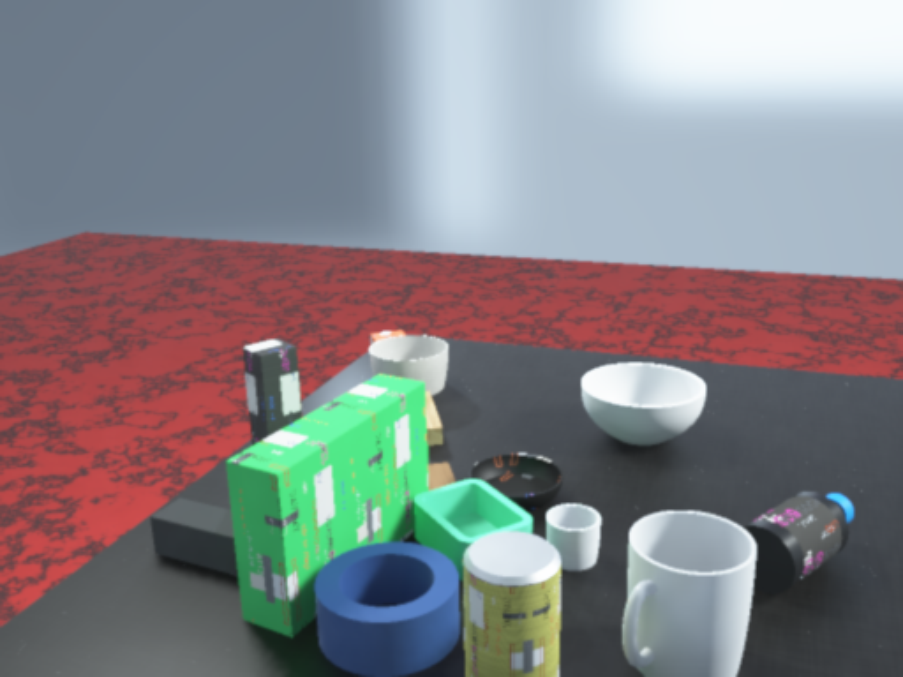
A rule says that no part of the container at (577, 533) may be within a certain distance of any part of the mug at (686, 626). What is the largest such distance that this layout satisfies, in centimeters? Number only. 9.2
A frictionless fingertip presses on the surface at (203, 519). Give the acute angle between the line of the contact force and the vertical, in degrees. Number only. 1
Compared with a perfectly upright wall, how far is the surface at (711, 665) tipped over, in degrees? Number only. 5
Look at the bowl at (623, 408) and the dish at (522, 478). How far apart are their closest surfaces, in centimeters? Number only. 10.1
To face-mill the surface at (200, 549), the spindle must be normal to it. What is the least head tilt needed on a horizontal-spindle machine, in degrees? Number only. 0
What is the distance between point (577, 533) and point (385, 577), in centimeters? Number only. 17.3
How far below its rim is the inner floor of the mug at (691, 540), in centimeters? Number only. 9.3
